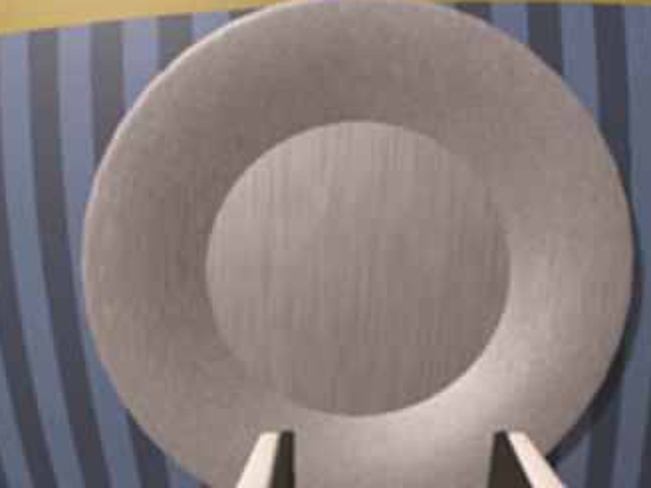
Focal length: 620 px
Q: What depth would a depth sensor at the camera report for the plate @ (358, 254)? Reply in plain English.
A: Looks like 0.208 m.
Q: Camera-to-point at (618, 354) range? Reply in plain English.
A: 0.218 m, roughly.
Q: Find the depth of the point at (380, 24). Reply in plain English.
A: That's 0.181 m.
Q: The point at (352, 12) nearer to the lens than the point at (495, 254)? Reply YES or NO.
A: YES
